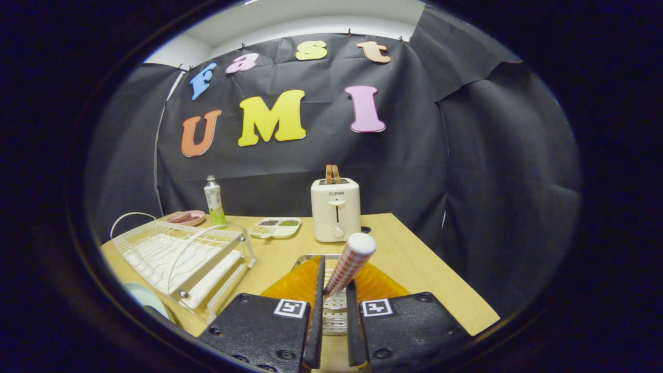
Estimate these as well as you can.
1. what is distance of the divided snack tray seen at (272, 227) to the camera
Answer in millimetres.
approximately 500 millimetres
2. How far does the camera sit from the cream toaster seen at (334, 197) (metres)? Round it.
approximately 0.39 metres
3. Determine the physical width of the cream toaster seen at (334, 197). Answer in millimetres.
approximately 114 millimetres
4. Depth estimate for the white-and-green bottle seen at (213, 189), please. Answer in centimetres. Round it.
approximately 46 centimetres
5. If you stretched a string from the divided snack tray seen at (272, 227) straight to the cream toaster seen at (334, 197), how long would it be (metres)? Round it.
approximately 0.26 metres
